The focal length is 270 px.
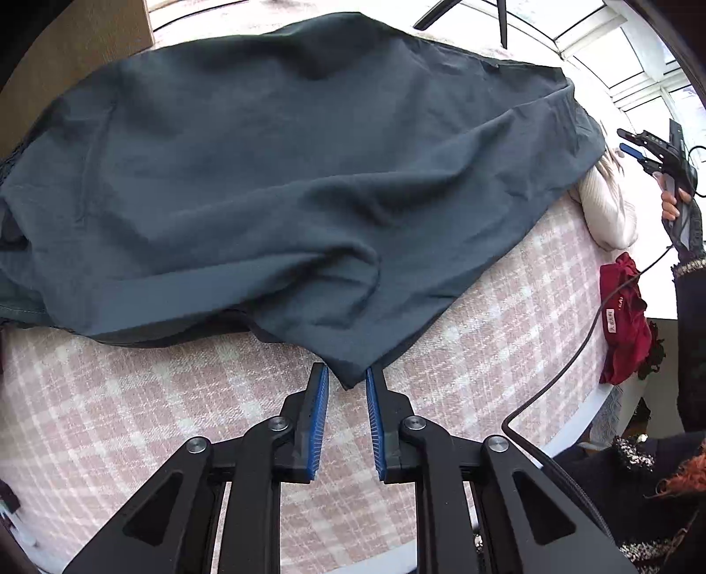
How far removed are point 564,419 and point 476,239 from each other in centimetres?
25.7

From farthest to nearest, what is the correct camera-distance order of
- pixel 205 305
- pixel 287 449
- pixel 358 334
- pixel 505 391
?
pixel 505 391 > pixel 358 334 > pixel 205 305 > pixel 287 449

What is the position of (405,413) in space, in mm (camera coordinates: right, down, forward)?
(19, 39, 87)

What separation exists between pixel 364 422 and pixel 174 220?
0.17 meters

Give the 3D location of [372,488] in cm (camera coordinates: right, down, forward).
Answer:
(1.6, 13.9, 16.6)

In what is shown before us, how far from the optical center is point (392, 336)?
0.465 ft

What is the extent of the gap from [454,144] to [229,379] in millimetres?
215

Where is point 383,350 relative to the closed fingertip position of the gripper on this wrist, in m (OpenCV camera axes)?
(0.017, -0.009, 0.008)

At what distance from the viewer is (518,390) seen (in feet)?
0.66

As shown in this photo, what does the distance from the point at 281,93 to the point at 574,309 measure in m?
0.35

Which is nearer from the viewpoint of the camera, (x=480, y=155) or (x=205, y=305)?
(x=205, y=305)

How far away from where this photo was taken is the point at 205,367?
0.472 feet

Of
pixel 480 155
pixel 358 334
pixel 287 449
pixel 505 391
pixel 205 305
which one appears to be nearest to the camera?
pixel 287 449

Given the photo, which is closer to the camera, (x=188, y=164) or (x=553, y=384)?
(x=188, y=164)

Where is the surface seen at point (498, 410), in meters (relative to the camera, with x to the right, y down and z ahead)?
(0.128, 0.094, 0.196)

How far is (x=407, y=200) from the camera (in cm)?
15.0

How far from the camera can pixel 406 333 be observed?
5.69 inches

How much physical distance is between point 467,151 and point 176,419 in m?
0.27

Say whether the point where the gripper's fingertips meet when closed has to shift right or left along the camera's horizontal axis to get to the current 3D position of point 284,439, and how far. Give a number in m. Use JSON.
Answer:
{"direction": "left", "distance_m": 0.020}

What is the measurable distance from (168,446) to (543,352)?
324mm

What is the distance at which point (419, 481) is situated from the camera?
0.06 meters

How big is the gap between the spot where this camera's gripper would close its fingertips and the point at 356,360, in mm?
6

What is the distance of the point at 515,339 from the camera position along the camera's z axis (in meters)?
0.20

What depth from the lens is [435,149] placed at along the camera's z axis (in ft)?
0.52

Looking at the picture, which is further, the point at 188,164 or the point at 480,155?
the point at 480,155

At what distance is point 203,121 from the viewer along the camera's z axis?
130 millimetres

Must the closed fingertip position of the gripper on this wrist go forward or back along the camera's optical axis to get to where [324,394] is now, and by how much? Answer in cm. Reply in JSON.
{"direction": "back", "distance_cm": 2.9}
